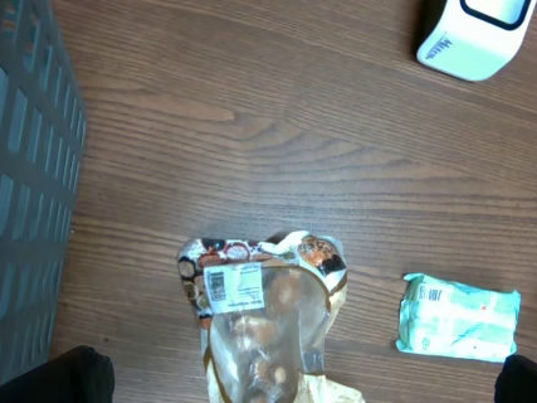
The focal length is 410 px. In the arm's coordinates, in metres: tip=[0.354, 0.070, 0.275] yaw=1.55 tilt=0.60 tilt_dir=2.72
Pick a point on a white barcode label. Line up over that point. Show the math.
White barcode label: at (233, 282)
Going straight down, the gripper lands at: (220, 295)
Error right in the image ≈ 0.010 m
Error up in the image ≈ 0.011 m
Image right, in the arm's axes = (cos(yaw), sin(yaw)) = (cos(1.55), sin(1.55)) = (0.021, 1.000)
Image up, in the arm's axes = (-sin(yaw), cos(yaw)) = (-1.000, 0.021)
Move = error right × image right + error up × image up = 0.010 × (0.021, 1.000) + 0.011 × (-1.000, 0.021) = (-0.011, 0.010) m
Goal = tip + move = (0.354, 0.070) + (-0.011, 0.010) = (0.343, 0.080) m
Distance to move = √((-0.011)² + 0.010²) = 0.015 m
Already lined up (within 0.02 m)? 0.015 < 0.02, so yes
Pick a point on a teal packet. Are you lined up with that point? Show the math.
Teal packet: at (457, 316)
Going straight down, the gripper lands at: (220, 295)
Error right in the image ≈ 0.227 m
Error up in the image ≈ -0.023 m
Image right, in the arm's axes = (cos(yaw), sin(yaw)) = (cos(1.55), sin(1.55)) = (0.021, 1.000)
Image up, in the arm's axes = (-sin(yaw), cos(yaw)) = (-1.000, 0.021)
Move = error right × image right + error up × image up = 0.227 × (0.021, 1.000) + (-0.023) × (-1.000, 0.021) = (0.028, 0.227) m
Goal = tip + move = (0.354, 0.070) + (0.028, 0.227) = (0.382, 0.297) m
Distance to move = √(0.028² + 0.227²) = 0.229 m
Lined up (within 0.02 m)? 0.229 ≥ 0.02, so no
